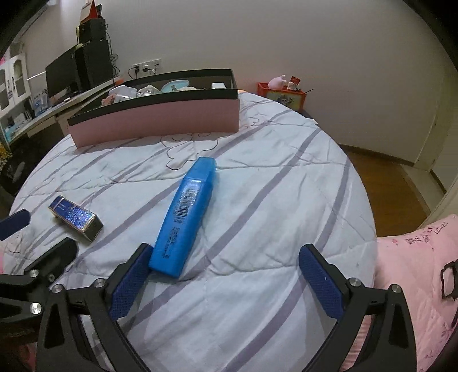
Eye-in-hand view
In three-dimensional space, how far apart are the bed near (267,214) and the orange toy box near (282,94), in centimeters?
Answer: 117.2 cm
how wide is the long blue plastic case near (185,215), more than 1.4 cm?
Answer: yes
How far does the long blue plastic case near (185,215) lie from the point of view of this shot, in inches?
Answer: 4.4 in
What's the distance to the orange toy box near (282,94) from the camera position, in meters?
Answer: 1.002 m
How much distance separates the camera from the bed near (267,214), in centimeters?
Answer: 12.6 cm
